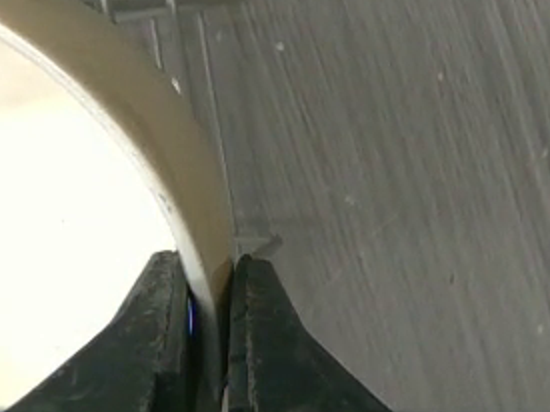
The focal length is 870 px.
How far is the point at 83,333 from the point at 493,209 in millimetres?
231

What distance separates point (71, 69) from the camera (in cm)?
11.7

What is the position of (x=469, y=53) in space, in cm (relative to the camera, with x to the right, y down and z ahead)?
(8.0, -6.4, 36.3)

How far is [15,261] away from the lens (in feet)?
0.63

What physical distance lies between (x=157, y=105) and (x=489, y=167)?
26.2 cm

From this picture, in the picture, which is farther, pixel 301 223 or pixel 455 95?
pixel 301 223

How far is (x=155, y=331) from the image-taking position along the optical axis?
0.331 feet

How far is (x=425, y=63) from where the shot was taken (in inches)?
14.67

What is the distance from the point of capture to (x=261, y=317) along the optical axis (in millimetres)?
106

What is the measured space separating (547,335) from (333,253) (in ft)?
0.33

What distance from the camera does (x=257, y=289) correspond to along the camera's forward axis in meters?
0.12

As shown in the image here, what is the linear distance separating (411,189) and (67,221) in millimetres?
229

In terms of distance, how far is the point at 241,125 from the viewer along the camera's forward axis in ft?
1.39

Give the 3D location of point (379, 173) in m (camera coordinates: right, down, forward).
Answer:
(0.046, -0.015, 0.396)

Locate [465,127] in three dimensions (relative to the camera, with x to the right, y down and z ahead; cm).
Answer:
(8.0, -3.4, 37.2)

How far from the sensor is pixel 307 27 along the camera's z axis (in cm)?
39.5

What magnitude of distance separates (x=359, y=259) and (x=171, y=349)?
319 millimetres

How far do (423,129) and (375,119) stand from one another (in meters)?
0.02

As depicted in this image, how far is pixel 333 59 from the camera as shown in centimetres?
39.2
